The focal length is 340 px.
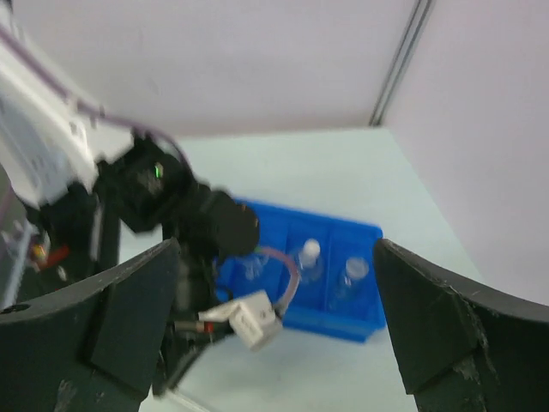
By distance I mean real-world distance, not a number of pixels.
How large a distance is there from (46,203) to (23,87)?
26.8 centimetres

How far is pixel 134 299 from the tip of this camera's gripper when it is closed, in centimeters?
6.5

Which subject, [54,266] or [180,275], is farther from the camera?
[54,266]

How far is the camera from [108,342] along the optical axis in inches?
3.47

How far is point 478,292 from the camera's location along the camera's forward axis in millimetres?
85

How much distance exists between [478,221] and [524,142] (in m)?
0.176

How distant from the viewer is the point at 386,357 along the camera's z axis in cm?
56.4

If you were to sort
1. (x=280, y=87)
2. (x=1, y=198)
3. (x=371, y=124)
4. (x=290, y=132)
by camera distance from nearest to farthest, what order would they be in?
1. (x=1, y=198)
2. (x=280, y=87)
3. (x=290, y=132)
4. (x=371, y=124)

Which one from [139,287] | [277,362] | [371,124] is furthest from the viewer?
[371,124]

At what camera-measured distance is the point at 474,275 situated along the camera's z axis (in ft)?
2.258

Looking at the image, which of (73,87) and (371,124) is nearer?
(73,87)

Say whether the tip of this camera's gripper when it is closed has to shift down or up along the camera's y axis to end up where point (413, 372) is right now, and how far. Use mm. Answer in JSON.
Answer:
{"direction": "down", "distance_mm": 36}

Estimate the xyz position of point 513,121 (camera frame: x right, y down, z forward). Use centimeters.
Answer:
(40.2, -14.8, 56.8)

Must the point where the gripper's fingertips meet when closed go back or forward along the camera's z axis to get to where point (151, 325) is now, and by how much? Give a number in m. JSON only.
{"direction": "back", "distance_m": 0.033}

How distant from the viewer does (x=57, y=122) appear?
12.18 inches

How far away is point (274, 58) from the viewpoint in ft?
2.556

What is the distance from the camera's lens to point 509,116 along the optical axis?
57.4cm

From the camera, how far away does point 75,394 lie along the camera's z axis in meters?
0.076

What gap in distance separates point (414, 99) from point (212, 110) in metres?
0.503

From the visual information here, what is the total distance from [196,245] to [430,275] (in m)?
0.289

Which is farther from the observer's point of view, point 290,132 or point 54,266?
point 290,132

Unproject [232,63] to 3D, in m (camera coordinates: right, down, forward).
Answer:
(-0.105, -0.331, 0.768)

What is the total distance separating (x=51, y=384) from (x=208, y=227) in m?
0.261

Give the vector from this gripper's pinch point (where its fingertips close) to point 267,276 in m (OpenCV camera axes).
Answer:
(-0.019, 0.109, 0.467)

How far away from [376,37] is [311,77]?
175 millimetres

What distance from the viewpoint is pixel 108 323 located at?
8.8cm

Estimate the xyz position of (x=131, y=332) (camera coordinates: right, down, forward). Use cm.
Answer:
(-4.5, 3.8, 10.1)
